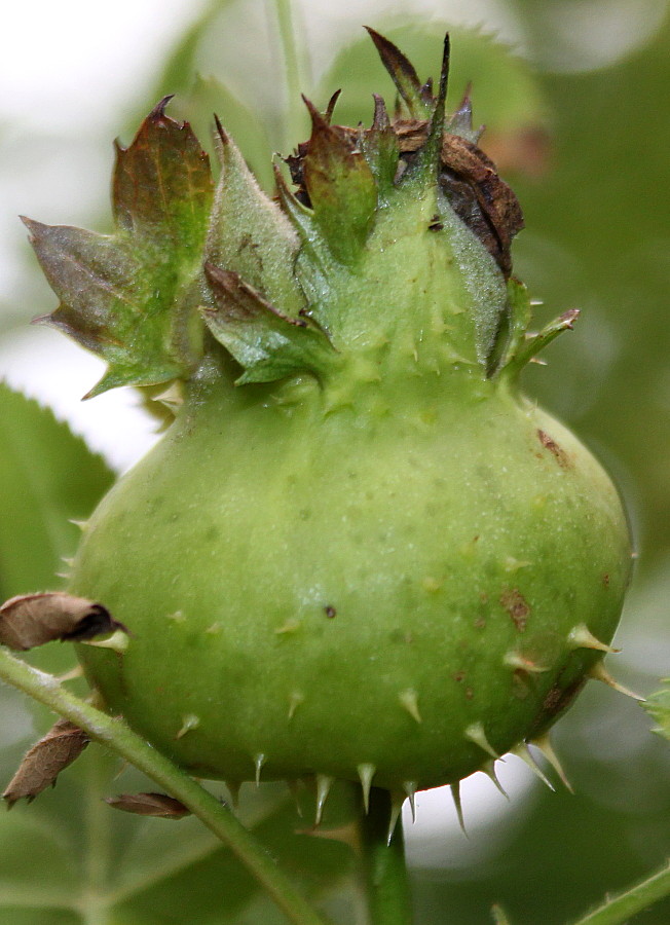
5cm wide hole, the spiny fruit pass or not yes
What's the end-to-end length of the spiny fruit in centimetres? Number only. 4.2
